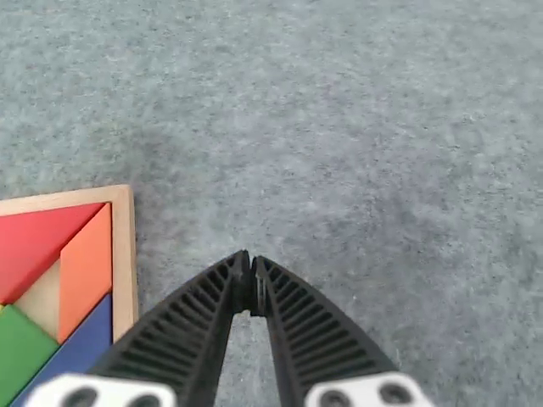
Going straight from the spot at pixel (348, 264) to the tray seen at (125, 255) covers 4.7 in.
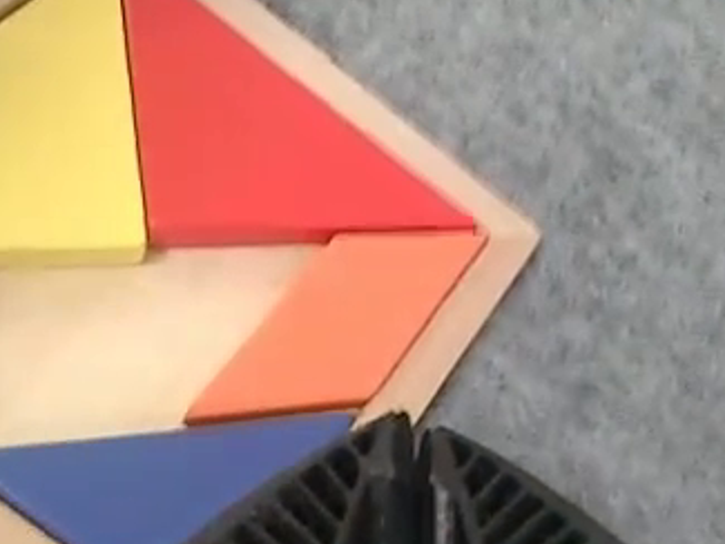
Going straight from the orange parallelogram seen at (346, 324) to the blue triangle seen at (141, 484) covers 1.9 in.
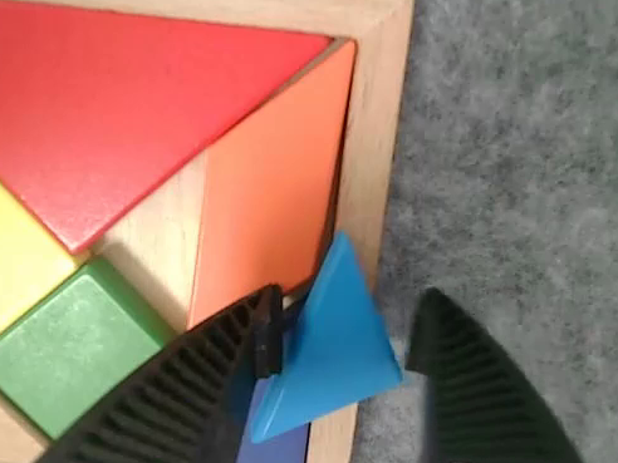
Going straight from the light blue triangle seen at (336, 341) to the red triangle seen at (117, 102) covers 2.5 in.
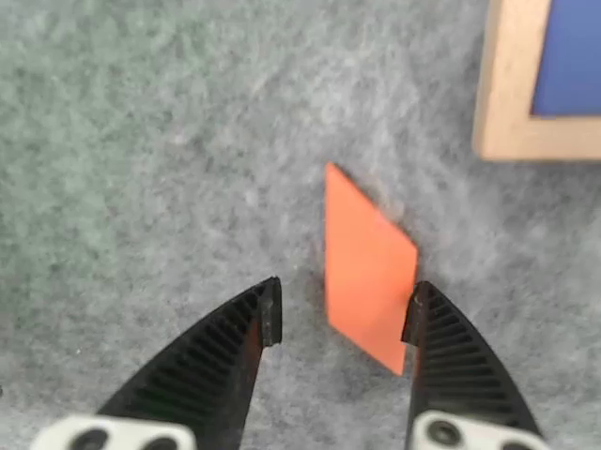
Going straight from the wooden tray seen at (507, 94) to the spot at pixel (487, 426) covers 2.8 in.
